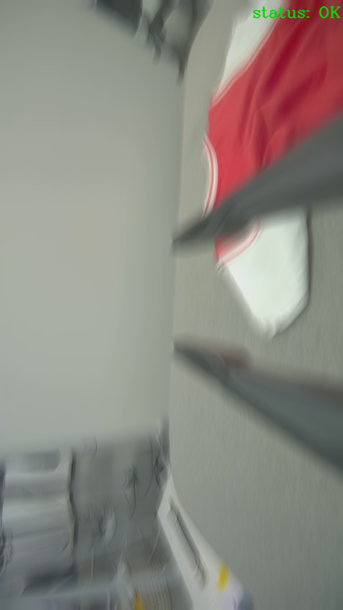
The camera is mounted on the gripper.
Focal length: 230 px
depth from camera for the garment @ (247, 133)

Approx. 27.2 centimeters

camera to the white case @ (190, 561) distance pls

Approx. 53.8 centimeters

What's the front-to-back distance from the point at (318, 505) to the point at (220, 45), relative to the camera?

Approx. 20.1 centimeters

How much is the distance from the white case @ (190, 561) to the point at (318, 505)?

Approx. 58.6 centimeters

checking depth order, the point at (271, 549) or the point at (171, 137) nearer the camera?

The point at (271, 549)

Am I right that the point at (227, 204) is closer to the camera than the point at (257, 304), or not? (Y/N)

Y

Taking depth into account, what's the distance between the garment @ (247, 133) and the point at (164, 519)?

Approx. 94.6 centimeters

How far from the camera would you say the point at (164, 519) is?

Approx. 67.4 centimeters

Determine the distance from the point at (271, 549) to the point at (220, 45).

Approx. 72.0 centimeters

